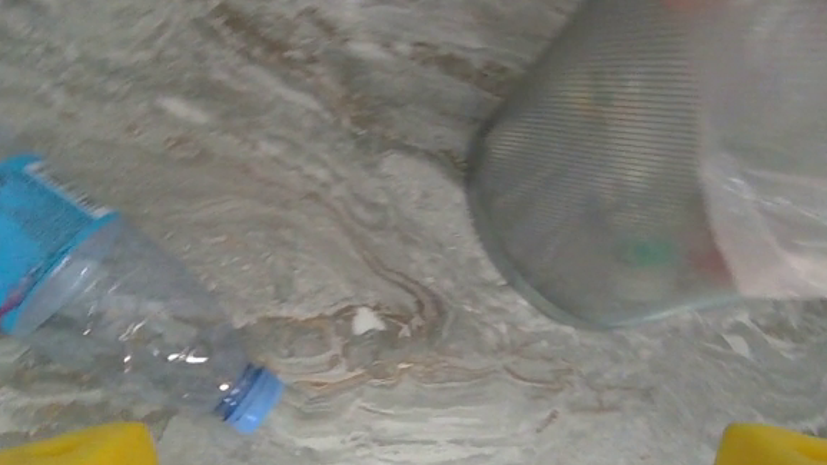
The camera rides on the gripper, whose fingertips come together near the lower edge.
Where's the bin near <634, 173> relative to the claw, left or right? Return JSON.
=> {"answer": "right"}
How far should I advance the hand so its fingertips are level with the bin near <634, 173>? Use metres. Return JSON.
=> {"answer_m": 0.222}
